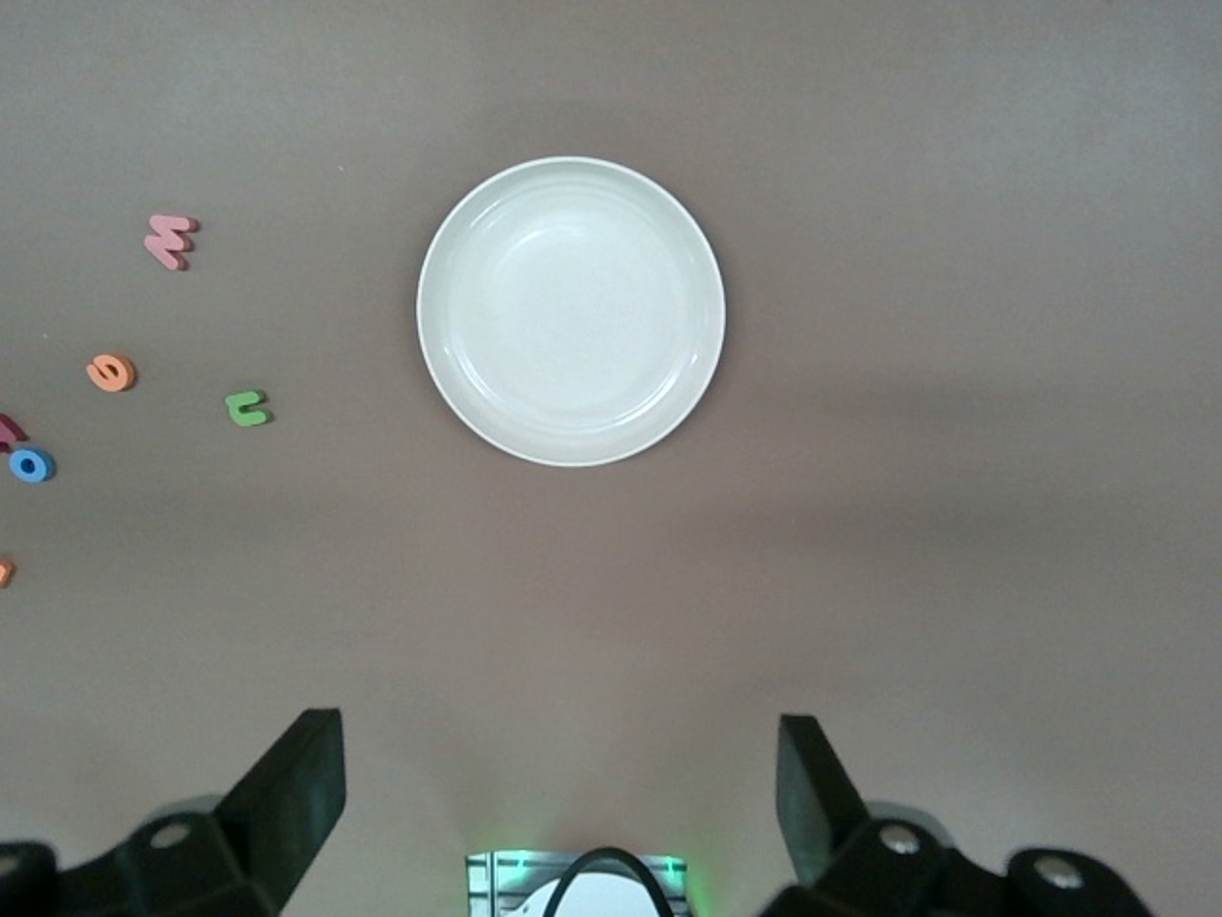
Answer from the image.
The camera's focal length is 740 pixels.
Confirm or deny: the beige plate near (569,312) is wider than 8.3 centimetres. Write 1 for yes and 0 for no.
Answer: 1
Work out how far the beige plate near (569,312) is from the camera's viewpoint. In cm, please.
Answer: 49.5 centimetres
